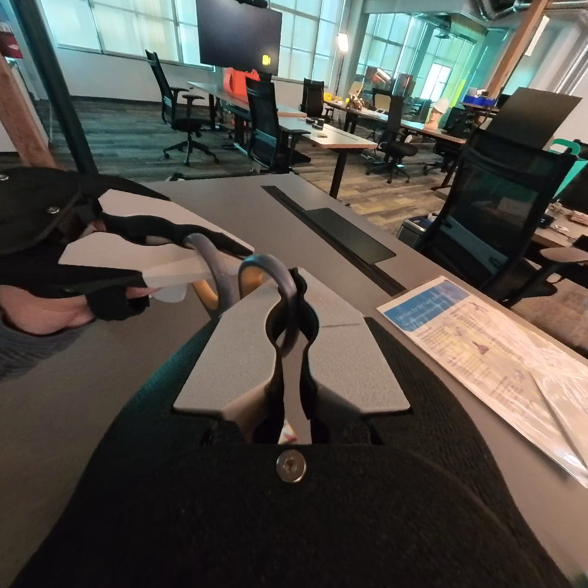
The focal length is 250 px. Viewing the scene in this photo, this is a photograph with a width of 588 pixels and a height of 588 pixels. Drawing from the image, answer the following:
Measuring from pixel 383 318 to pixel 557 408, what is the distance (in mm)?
240

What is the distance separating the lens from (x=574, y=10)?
417.1cm

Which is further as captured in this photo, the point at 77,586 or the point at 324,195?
the point at 324,195

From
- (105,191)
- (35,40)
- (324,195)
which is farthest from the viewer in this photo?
(324,195)

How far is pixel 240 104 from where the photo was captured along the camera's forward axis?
299.1cm

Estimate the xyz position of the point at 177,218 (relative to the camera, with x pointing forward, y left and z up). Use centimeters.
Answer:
(15.9, 7.4, 4.9)

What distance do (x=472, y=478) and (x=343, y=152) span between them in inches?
109.96

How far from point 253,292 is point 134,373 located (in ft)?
0.84

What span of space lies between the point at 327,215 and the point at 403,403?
0.66 meters

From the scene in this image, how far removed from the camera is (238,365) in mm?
77

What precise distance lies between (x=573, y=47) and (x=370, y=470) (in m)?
8.45

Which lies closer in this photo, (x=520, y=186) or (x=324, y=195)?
(x=324, y=195)

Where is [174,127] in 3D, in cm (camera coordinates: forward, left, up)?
(291.9, 140.5, 196.9)

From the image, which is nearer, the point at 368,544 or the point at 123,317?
the point at 368,544

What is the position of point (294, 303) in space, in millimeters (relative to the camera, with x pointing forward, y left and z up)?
(116, 0, -4)

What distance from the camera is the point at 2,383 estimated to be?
0.26 m

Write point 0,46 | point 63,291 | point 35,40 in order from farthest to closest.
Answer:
point 0,46 > point 35,40 > point 63,291

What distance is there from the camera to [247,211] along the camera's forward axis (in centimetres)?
61.9

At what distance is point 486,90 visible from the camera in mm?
4598

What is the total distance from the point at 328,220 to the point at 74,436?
23.71 inches

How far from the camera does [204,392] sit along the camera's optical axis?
0.07m

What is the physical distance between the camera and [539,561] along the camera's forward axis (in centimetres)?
4.2

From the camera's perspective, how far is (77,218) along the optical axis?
0.15 metres
